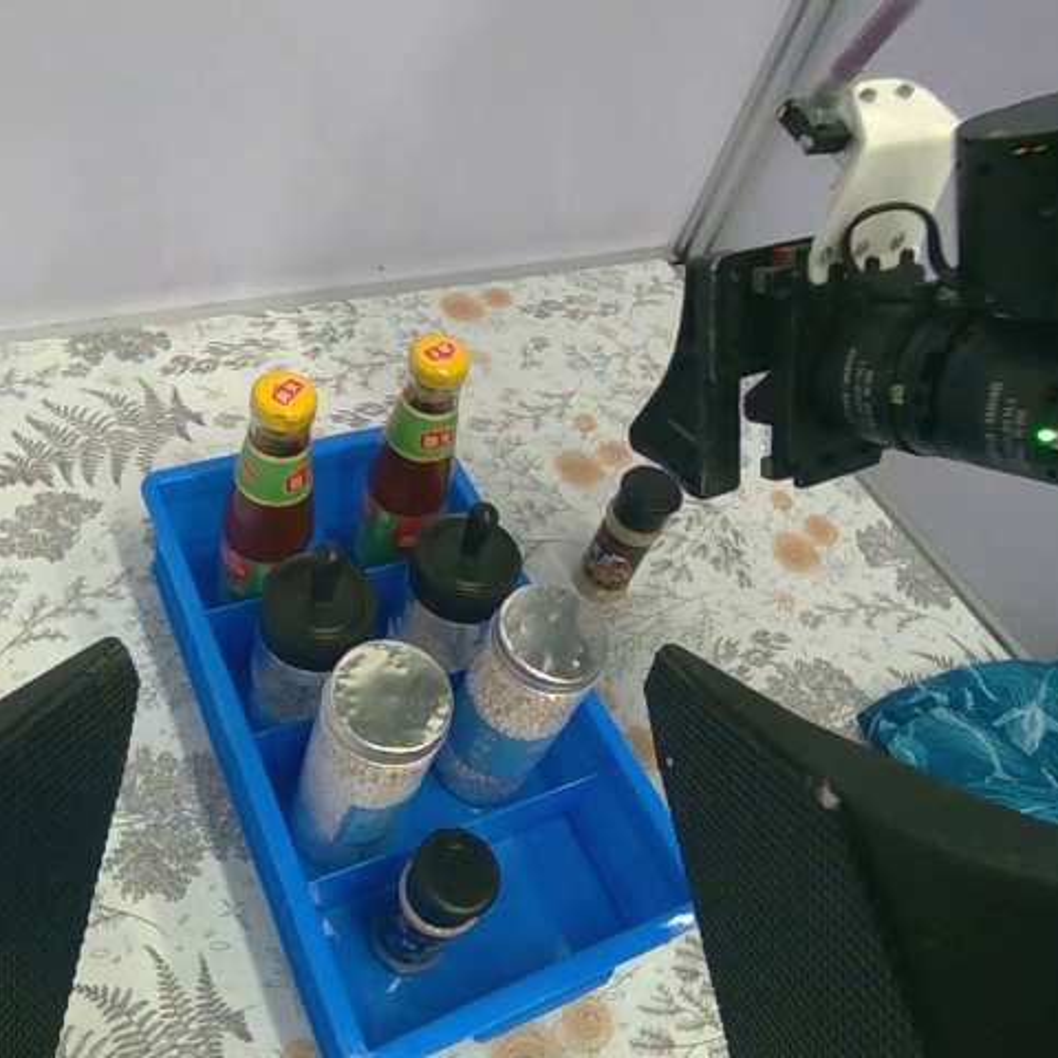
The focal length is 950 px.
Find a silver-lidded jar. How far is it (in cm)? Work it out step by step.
Position in the image: (536, 671)
Edge pixels: (469, 670), (570, 720)
Span in pixels = sqrt((570 - 469)**2 + (720 - 670)**2) = 113 px
Actual span ~ 5.6 cm
Depth = focal length * actual span / span in pixels = 950 * 5.6 / 113 = 47.1 cm
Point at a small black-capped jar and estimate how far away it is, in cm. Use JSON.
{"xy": [316, 622], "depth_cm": 48.4}
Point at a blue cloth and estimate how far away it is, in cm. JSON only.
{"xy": [1023, 728], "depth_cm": 65.1}
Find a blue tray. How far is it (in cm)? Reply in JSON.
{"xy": [594, 891], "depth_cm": 54.1}
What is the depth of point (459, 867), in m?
0.426
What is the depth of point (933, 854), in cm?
7.1
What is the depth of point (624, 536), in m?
0.625
